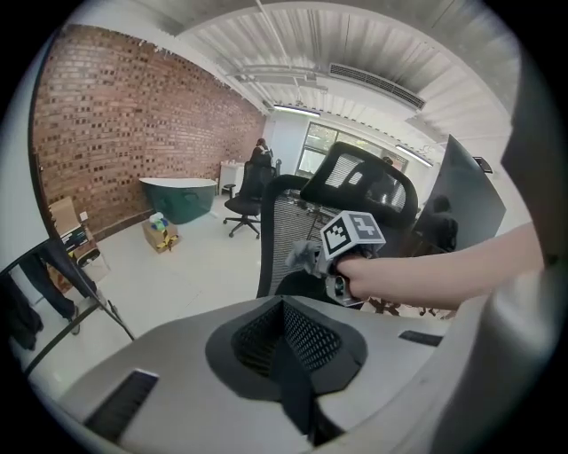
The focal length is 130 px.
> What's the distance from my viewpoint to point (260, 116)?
Maybe 3.24 m.
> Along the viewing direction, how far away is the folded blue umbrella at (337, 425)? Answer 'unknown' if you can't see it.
unknown
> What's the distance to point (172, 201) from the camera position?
Depth: 1.42 m.
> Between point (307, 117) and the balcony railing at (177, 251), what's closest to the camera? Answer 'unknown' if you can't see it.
unknown
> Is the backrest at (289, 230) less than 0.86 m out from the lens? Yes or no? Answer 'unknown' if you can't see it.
yes
